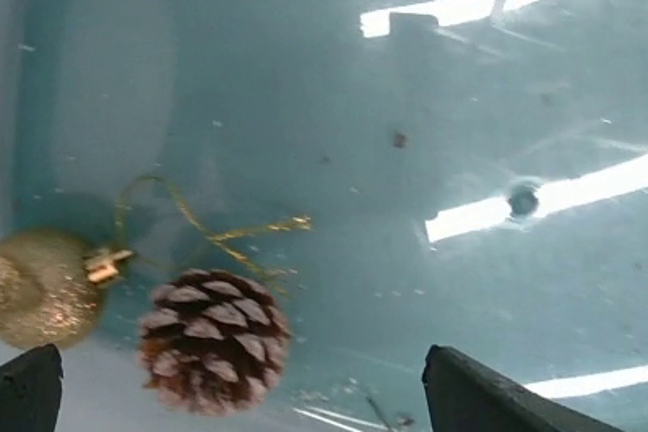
(1) If air were blown at the gold bauble from the outside inward toward the photo's middle, which way would the gold bauble be pushed, left or right?
Solution: right
(2) Copying the photo's arrangement of the pine cone and the gold bauble onto a shelf, which side would the gold bauble occupy, left or right?
Solution: left
(3) If only the right half of the picture were blacked out, would the pine cone be mostly blacked out too?
Solution: no
